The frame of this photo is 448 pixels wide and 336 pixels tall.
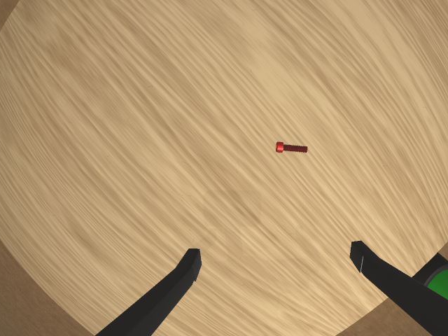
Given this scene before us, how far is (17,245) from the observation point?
367 millimetres

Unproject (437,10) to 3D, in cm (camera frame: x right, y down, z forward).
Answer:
(30.7, -23.8, 22.5)

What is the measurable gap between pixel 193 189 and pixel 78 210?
7.27 inches

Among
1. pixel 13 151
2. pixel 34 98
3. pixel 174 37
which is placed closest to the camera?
pixel 174 37

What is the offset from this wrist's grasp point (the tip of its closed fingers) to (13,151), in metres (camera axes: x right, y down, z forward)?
(-0.388, -0.077, 0.189)

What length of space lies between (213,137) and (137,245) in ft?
0.614

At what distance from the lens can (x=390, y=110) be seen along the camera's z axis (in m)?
0.269

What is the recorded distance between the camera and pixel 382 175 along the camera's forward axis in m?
0.288

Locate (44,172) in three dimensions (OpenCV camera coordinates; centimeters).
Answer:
(-28.0, 0.7, 32.5)

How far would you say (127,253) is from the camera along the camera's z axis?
34.1 cm

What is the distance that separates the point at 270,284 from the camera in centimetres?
33.5

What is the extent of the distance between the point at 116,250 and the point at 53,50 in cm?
30.9

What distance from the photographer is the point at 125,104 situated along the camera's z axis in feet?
0.965

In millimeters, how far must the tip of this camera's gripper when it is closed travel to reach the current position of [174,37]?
263

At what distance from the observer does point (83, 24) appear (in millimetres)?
274

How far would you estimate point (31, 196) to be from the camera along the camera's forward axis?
33.8 centimetres

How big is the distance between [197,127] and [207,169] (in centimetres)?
5.2

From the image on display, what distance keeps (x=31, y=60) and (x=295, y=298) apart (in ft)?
1.794

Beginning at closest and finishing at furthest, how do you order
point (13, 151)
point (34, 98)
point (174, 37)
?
point (174, 37) → point (34, 98) → point (13, 151)

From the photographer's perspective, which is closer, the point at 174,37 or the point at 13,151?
the point at 174,37

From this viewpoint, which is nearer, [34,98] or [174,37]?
[174,37]

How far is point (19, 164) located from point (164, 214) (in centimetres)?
27.2

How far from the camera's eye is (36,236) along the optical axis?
355 millimetres

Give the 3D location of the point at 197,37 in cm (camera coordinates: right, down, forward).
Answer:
(-3.4, -15.2, 27.0)
